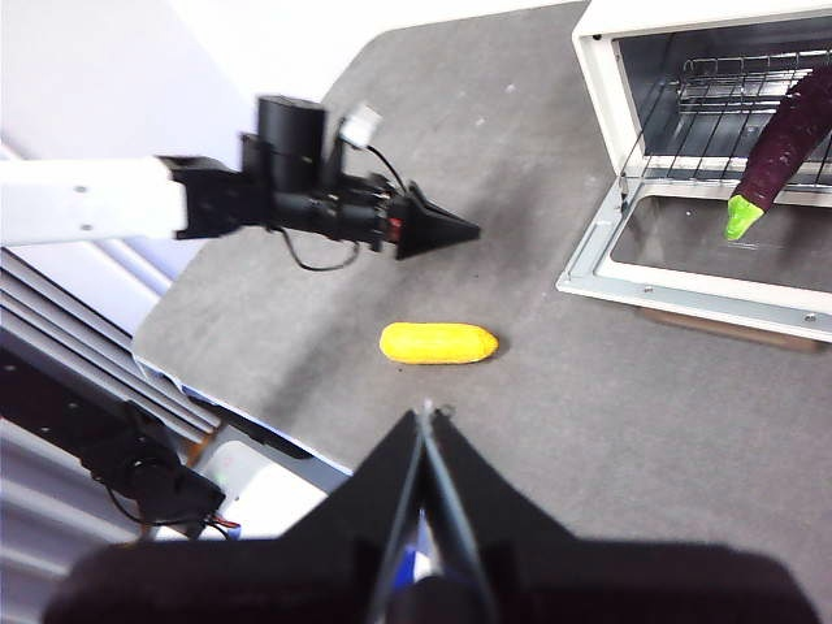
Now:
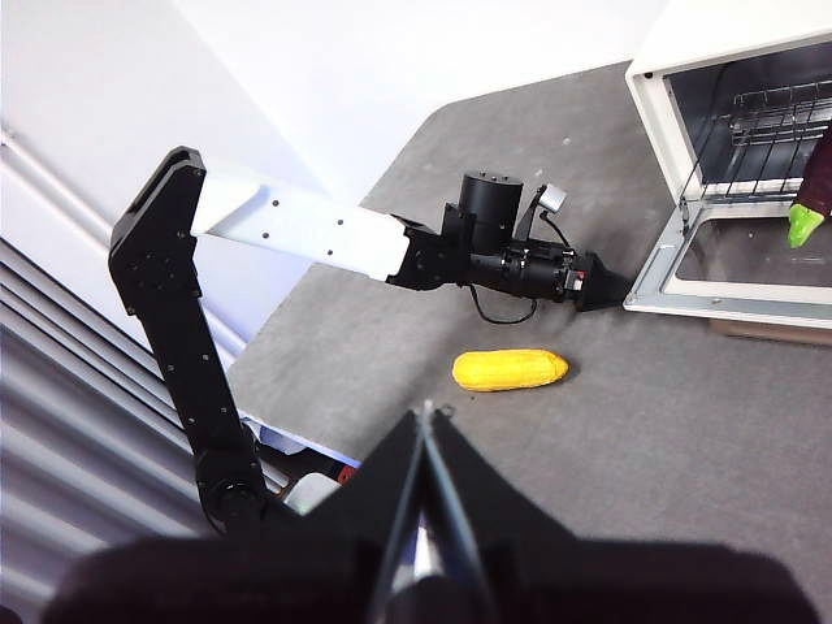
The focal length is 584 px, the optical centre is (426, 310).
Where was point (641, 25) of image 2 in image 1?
out of view
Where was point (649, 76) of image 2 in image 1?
[597, 37]
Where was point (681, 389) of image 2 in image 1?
[608, 374]
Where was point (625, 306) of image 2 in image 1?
[558, 286]
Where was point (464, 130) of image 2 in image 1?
[404, 64]
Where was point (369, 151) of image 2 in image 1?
[302, 76]
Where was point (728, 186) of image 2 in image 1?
[671, 160]
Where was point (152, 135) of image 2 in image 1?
[54, 47]
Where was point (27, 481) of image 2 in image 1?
out of view
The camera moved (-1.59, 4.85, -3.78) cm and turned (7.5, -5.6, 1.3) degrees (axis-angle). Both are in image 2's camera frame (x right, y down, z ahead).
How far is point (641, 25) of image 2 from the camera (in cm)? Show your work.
Match in image 1: out of view, so can't triangulate
Estimated depth ≈ 88.5 cm
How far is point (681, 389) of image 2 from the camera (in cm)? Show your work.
Match in image 1: (608, 374)
Lens distortion: small
Corrected for the turn = (608, 374) rotated by (-7.5, 5.6, -1.3) degrees = (680, 452)
Shift in y = 452 - 389 = 63 px
Pixels from centre = 452 - 310 = 142 px
Depth = (focal length * move down - pixels from centre * move ahead) / shift = (584 * 4.85 - 142 * (-3.78)) / 63 = (2832.4 - (-536.76)) / 63 = 3369.16 / 63 = 53.5 cm
